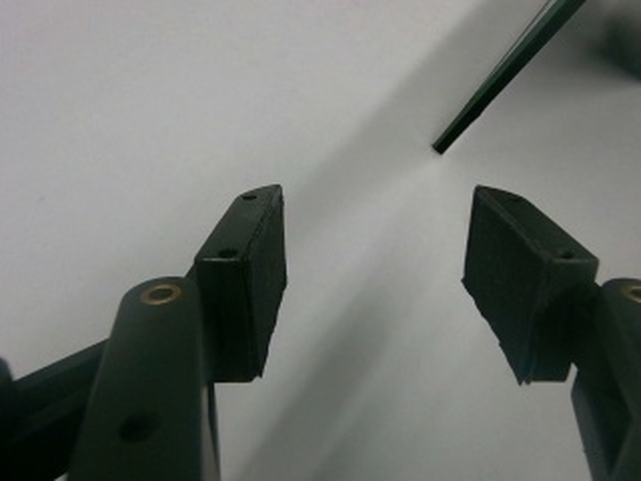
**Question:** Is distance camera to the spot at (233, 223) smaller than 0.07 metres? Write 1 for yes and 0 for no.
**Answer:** 0

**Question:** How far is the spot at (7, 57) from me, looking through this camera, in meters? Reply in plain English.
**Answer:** Approximately 0.185 metres.

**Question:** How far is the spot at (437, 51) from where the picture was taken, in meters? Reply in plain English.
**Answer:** I'd estimate 0.199 metres.

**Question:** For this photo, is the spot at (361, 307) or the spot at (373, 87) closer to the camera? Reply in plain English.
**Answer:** The spot at (361, 307).

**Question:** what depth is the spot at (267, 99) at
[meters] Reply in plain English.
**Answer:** About 0.180 metres.

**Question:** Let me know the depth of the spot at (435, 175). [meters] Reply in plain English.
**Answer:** Roughly 0.167 metres.

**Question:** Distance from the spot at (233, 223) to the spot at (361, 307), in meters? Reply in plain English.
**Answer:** approx 0.063 metres

